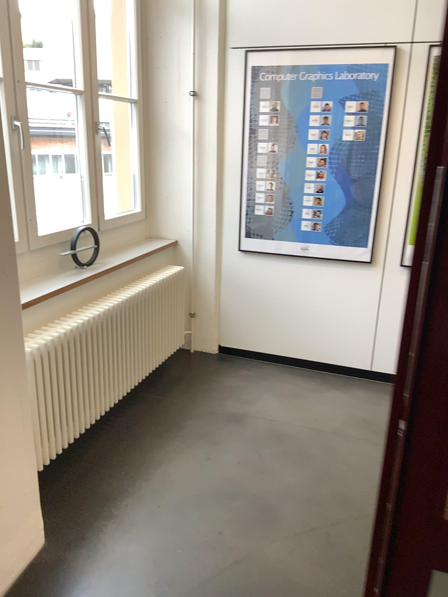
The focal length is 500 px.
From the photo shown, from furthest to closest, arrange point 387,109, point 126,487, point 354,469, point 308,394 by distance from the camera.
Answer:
point 308,394 > point 387,109 > point 354,469 > point 126,487

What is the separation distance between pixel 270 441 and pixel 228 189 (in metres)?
1.71

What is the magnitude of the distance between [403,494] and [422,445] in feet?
0.29

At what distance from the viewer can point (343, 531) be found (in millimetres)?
2125

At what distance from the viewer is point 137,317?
300cm

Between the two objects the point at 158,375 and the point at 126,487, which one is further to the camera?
the point at 158,375

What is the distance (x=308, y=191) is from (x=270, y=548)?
7.02 ft

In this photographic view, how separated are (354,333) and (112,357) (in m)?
1.69

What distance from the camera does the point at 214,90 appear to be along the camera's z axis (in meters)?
3.31

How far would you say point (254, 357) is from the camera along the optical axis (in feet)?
12.4

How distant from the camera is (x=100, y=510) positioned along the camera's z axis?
2.21 meters

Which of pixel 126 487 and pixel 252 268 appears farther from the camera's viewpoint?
pixel 252 268

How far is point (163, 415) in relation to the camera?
118 inches

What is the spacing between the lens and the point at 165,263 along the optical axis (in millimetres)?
3432

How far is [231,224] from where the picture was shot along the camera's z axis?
11.6 ft

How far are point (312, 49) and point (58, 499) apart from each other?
2.86 meters

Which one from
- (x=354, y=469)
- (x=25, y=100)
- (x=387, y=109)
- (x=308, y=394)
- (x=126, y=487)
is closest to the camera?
(x=126, y=487)

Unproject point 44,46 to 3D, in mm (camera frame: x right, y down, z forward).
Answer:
(-1327, -1822, 3697)

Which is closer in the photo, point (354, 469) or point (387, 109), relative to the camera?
point (354, 469)

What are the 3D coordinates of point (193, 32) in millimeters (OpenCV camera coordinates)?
(-191, -1689, 3242)

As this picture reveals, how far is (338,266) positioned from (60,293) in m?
1.81

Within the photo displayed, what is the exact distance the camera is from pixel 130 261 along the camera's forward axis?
10.4ft

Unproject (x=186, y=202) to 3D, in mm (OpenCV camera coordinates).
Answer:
(-262, -642, 3590)
